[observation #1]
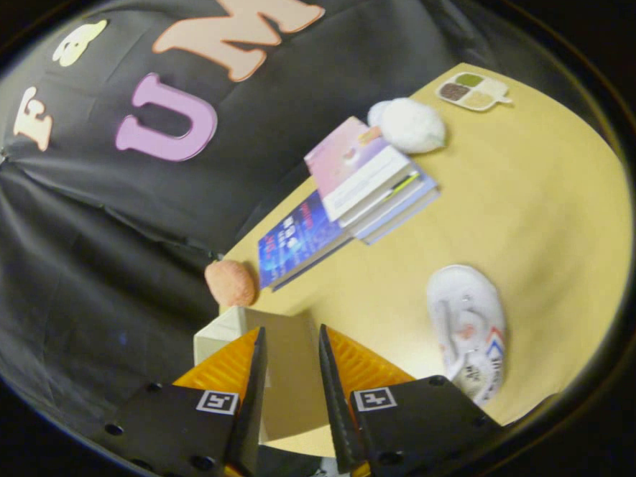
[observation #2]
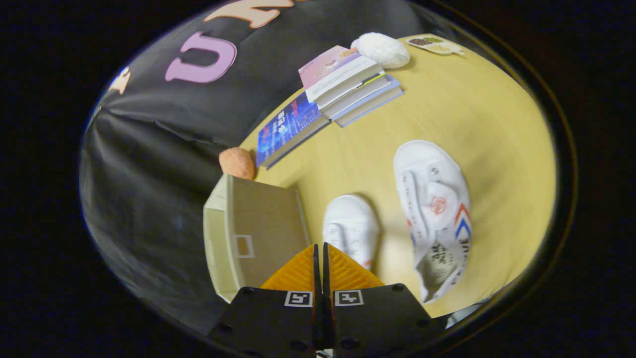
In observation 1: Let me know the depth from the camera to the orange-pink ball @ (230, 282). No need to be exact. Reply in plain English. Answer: About 0.58 m.
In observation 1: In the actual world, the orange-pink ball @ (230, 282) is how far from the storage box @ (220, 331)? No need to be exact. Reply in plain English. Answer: I get 0.22 m.
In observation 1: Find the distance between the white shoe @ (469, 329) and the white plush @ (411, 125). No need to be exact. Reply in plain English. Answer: 0.36 m
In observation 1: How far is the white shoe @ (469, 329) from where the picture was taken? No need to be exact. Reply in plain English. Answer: 0.20 m, roughly.
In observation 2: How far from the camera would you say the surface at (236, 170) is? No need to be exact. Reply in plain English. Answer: 0.50 m, roughly.
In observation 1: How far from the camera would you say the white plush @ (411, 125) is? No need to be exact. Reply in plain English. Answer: The depth is 0.34 m.
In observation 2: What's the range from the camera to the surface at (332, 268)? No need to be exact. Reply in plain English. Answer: Roughly 0.10 m.
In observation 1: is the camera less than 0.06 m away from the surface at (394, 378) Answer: no
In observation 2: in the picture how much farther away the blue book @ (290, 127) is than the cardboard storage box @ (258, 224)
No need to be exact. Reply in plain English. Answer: Depth difference is 0.15 m.
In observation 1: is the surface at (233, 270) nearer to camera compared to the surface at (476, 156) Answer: no
